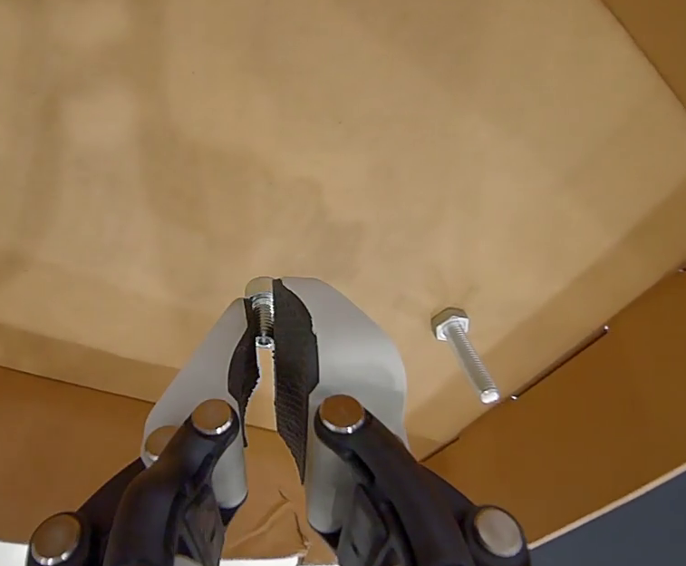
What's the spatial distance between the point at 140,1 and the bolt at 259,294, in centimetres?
7.6 cm
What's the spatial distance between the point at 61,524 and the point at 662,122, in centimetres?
18.9 cm
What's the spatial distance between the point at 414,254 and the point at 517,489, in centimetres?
13.6 cm
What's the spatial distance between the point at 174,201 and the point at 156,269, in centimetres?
2.8 cm
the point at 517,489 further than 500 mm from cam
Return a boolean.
false
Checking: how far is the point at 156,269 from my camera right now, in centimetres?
14.2 cm
